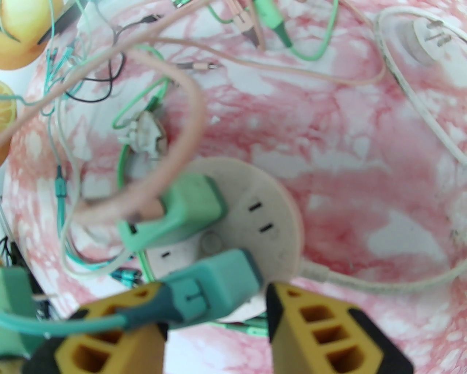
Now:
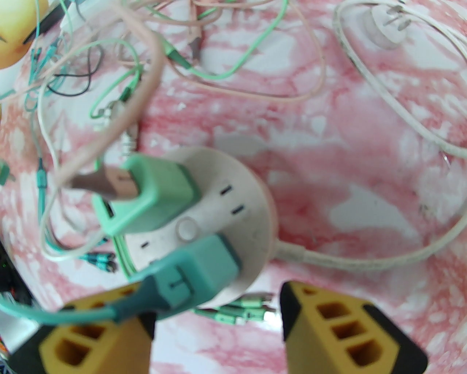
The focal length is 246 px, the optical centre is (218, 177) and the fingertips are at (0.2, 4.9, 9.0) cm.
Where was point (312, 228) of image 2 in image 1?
[351, 254]
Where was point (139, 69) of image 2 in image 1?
[168, 79]
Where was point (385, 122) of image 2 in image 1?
[425, 145]
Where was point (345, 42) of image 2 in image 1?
[388, 56]
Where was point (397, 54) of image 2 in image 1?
[436, 72]
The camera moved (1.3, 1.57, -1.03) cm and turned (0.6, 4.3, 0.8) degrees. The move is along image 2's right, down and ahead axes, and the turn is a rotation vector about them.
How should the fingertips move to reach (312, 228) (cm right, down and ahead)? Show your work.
Match in image 1: (351, 254)
Lens distortion: too large to triangulate
Depth ~ 14.3 cm
Right of the camera ~ 5.9 cm
Down from the camera ~ 3.2 cm
Offset = (right, down, depth) - fingertips = (5.9, 3.2, 14.3) - (0.2, 4.9, 9.0) = (5.7, -1.7, 5.3) cm
Would the fingertips close on that exact spot? no
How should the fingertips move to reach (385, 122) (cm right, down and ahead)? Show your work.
Match in image 1: (425, 145)
Lens distortion: too large to triangulate
Depth ~ 13.1 cm
Right of the camera ~ 11.3 cm
Down from the camera ~ -3.8 cm
Offset = (right, down, depth) - fingertips = (11.3, -3.8, 13.1) - (0.2, 4.9, 9.0) = (11.1, -8.7, 4.1) cm
Would the fingertips close on that exact spot? no
